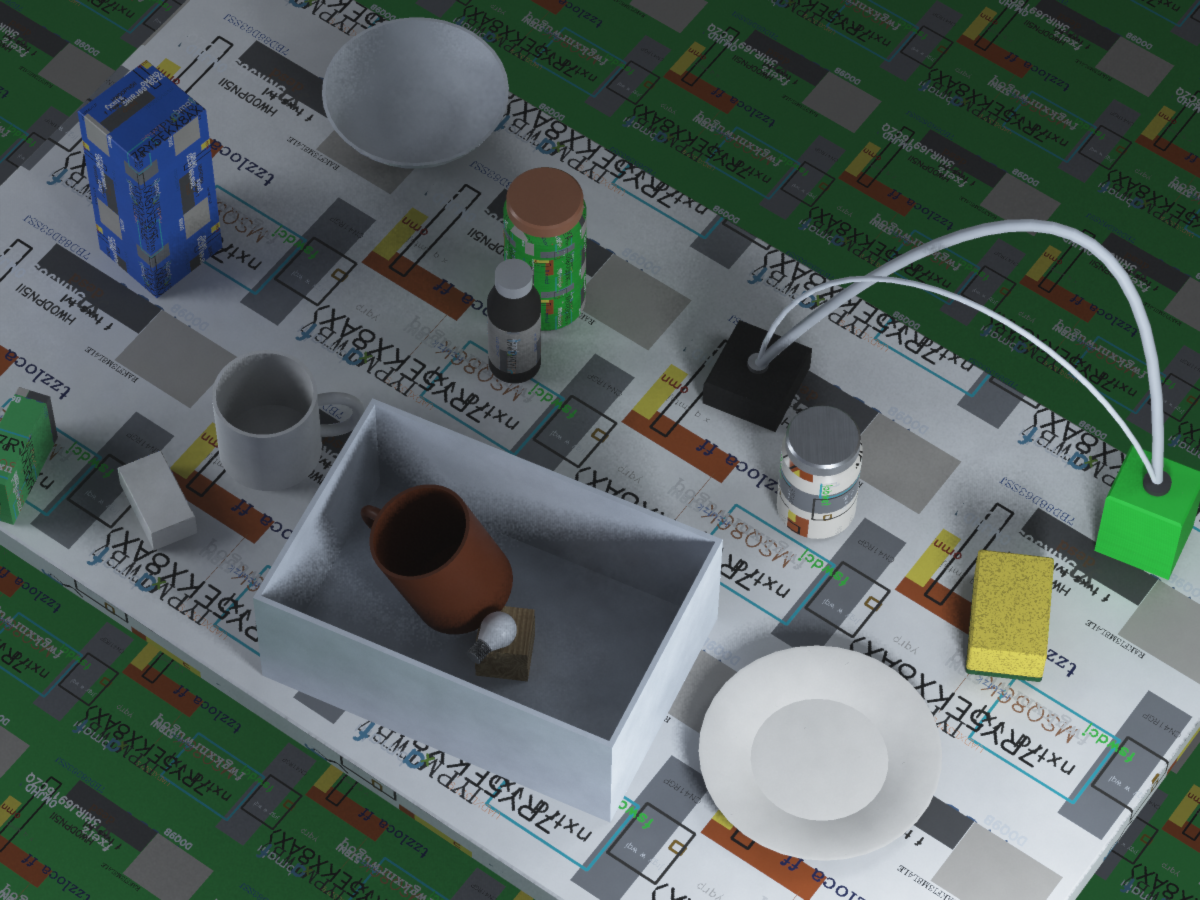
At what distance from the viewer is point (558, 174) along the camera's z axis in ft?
10.67

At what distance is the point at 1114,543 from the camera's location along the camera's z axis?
3.22 meters

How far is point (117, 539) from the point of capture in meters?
3.24

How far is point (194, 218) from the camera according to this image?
3.32 metres

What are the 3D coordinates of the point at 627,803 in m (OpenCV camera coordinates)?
(0.021, 0.271, 3.113)

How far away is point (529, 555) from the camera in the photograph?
10.590 feet

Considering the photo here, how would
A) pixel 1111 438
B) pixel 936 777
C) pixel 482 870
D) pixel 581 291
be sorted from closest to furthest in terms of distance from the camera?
pixel 936 777 < pixel 581 291 < pixel 482 870 < pixel 1111 438

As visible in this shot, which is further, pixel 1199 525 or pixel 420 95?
pixel 420 95

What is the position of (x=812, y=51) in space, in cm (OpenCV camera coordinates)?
(24.2, -45.5, 462.7)

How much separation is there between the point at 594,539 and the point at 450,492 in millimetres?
141

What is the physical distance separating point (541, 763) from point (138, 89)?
0.64 metres

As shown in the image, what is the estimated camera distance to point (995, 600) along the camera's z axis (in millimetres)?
3167

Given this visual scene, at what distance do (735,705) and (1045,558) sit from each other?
0.27 metres

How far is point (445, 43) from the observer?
136.76 inches

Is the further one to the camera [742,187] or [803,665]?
[742,187]

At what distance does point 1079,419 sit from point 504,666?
4.468ft

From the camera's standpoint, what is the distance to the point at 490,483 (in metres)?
3.18
